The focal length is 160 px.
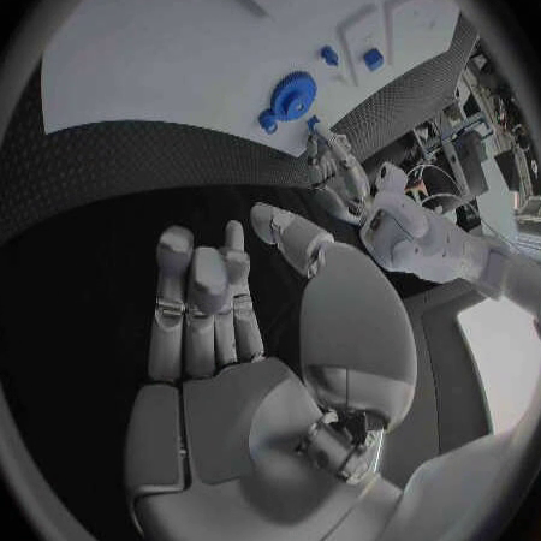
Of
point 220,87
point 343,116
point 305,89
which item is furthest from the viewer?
point 343,116

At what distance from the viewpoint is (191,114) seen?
0.121 metres

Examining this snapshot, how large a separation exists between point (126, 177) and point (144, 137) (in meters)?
0.052

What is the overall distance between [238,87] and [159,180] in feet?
0.465

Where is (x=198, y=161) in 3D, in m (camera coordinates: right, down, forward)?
(-0.099, -0.121, 0.193)

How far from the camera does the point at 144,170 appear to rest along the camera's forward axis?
5.69 inches

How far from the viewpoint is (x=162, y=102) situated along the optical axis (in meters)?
0.092

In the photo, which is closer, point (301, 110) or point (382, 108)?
point (301, 110)

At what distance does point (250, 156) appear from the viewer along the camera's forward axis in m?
0.249

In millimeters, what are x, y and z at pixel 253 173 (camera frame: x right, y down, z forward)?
(-35, -157, 306)

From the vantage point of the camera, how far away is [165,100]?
0.091 m

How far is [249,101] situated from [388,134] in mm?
536

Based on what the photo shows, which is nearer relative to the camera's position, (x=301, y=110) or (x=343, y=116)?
(x=301, y=110)

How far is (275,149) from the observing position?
26.3 cm

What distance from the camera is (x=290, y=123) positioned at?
0.682ft

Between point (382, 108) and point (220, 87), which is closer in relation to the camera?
point (220, 87)

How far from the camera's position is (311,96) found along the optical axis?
151 mm

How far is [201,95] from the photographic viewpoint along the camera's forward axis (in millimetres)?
108

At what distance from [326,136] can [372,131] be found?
0.931 feet

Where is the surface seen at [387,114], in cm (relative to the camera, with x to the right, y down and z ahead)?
(29.7, -30.8, 27.2)

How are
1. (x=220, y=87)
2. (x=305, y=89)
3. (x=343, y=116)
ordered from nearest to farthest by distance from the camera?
(x=220, y=87) → (x=305, y=89) → (x=343, y=116)

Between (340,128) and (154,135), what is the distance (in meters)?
0.339

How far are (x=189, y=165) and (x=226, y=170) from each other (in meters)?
0.074
